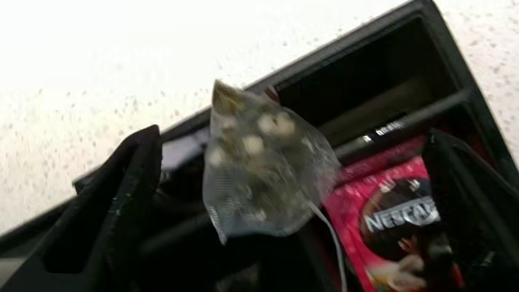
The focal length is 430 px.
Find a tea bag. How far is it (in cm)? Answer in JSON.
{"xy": [260, 167], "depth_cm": 14.8}
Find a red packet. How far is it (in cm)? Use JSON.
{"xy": [397, 231], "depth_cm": 19.0}
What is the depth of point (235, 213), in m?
0.146
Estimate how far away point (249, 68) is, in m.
0.281
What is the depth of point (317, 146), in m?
0.158
